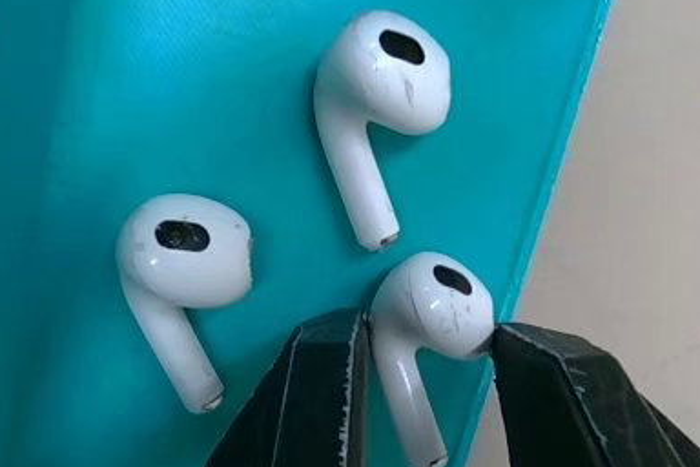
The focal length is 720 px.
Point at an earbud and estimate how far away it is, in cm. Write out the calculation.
Position in the image: (185, 247)
Opposite edges: (184, 196), (184, 402)
Size in the image = 402 − 196 = 206 px
Physical size ≈ 2.9 cm
Depth = focal length × physical size ÷ size in the image = 720 × 2.9 ÷ 206 = 10.1 cm
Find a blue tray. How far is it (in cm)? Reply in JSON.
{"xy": [161, 0], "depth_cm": 9.3}
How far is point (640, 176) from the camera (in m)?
0.116
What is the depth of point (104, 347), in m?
0.100
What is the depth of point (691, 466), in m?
0.067
